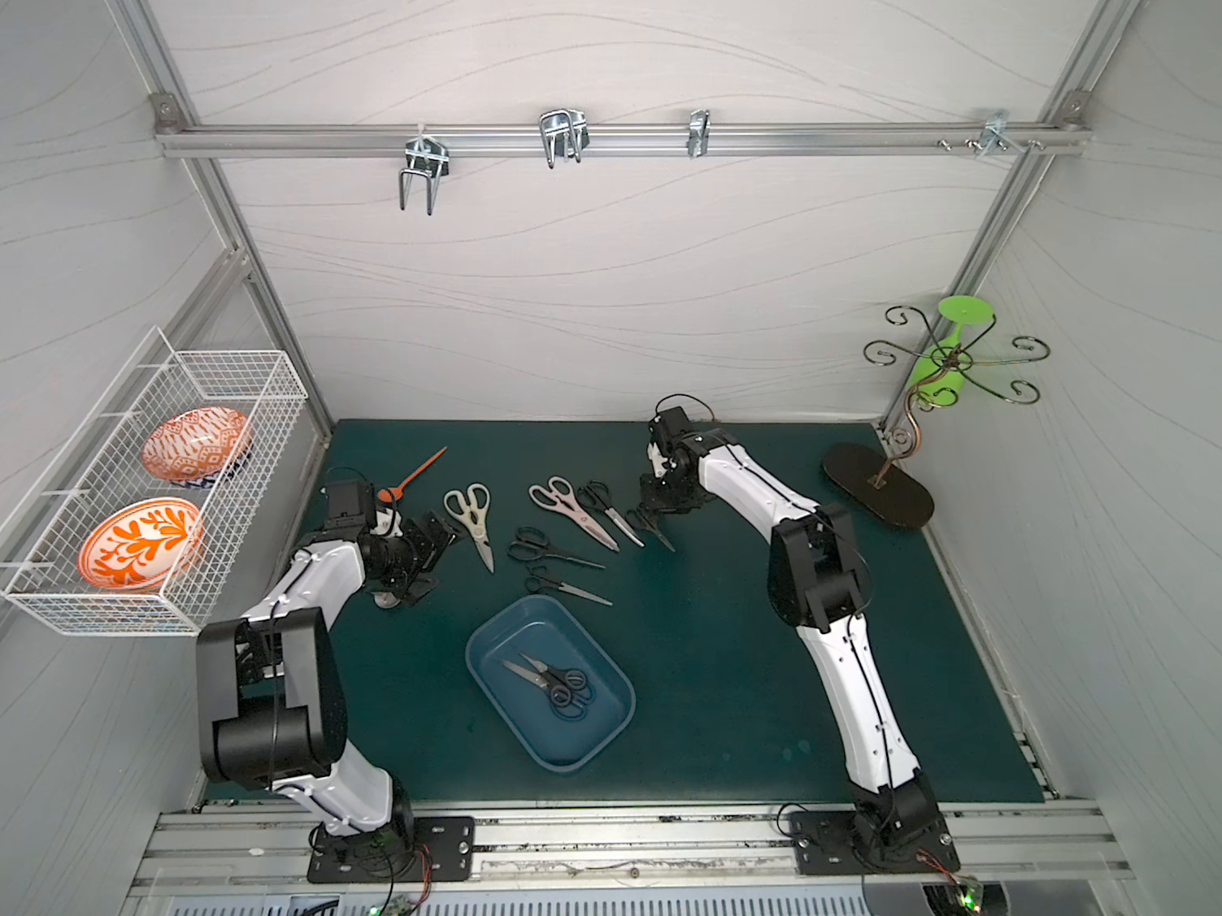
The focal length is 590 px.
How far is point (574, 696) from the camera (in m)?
0.86
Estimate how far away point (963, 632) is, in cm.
95.3
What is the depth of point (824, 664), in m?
0.69
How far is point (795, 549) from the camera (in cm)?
65.4
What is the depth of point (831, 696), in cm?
68.9
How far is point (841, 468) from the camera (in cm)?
113.5
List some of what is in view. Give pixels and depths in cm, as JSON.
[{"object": "black handled large scissors", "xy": [558, 684], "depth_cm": 87.3}, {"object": "blue plastic storage box", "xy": [539, 627], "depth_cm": 94.2}, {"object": "cream handled kitchen scissors", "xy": [471, 505], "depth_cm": 109.4}, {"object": "blue handled scissors", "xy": [580, 704], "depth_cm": 86.1}, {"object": "pink grey handled scissors", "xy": [557, 494], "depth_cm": 111.5}, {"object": "black scissors", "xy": [540, 579], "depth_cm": 100.4}]
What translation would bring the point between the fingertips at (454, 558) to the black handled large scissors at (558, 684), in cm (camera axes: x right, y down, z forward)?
16.6, 17.8, -5.5
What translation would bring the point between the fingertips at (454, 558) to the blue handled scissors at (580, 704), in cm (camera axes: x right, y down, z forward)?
19.7, 20.2, -6.7
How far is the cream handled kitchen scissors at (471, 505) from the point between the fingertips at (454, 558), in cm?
18.2
